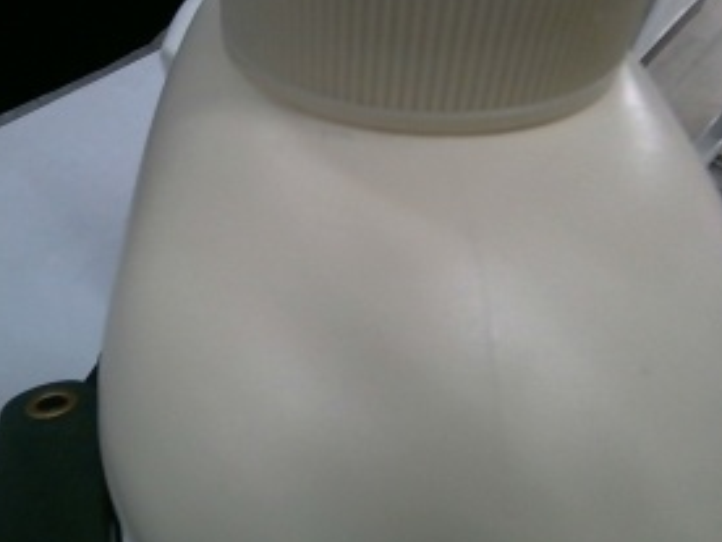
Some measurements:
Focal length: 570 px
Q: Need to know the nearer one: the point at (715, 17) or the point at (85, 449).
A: the point at (85, 449)
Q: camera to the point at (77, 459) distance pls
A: 2.6 inches
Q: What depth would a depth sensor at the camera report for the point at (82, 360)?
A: 13.3 inches
